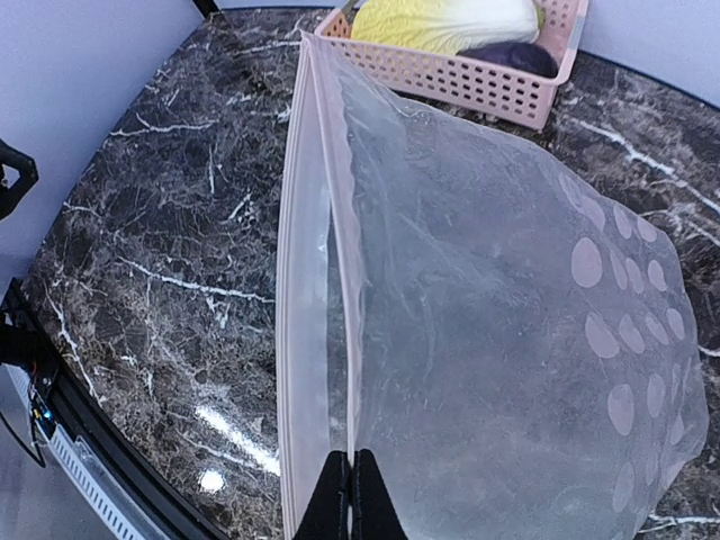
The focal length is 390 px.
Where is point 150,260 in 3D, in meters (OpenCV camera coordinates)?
(-0.261, -0.014, 0.459)

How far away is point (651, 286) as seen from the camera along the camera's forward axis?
12.09 inches

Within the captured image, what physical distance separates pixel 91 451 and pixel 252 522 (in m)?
0.252

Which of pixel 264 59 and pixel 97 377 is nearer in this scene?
pixel 97 377

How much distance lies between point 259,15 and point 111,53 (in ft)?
0.987

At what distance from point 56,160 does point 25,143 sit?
0.077 meters

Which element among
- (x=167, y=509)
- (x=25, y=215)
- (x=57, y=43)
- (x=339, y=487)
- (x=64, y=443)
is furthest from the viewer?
(x=25, y=215)

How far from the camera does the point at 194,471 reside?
346 mm

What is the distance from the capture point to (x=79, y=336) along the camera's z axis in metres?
0.456

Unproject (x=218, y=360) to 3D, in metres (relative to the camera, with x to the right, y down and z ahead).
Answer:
(-0.137, 0.094, 0.383)

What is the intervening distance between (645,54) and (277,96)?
1.697ft

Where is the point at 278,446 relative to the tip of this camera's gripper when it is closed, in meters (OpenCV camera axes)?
(-0.068, 0.114, 0.242)

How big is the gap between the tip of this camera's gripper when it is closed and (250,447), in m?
0.292

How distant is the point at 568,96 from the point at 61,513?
2.871ft

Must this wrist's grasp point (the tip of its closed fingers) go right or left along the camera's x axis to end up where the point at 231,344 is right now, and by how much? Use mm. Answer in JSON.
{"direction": "left", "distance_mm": 124}

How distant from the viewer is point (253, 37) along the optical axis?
22.91 inches

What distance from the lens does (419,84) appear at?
409mm

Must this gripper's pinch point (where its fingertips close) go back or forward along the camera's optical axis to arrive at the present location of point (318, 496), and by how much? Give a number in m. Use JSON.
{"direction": "back", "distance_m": 0.024}

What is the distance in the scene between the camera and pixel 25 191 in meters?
0.182

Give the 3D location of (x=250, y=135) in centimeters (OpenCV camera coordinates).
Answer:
(-13.3, -18.1, 48.4)

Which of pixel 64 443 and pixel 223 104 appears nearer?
pixel 64 443

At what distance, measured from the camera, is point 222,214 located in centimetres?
44.8

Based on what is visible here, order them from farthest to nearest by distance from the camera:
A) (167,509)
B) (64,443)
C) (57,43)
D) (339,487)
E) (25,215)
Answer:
(25,215) → (57,43) → (64,443) → (167,509) → (339,487)

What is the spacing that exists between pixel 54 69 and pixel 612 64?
0.892 metres

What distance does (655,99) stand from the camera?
34.5cm

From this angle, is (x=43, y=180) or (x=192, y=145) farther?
(x=43, y=180)

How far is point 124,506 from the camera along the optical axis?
349mm
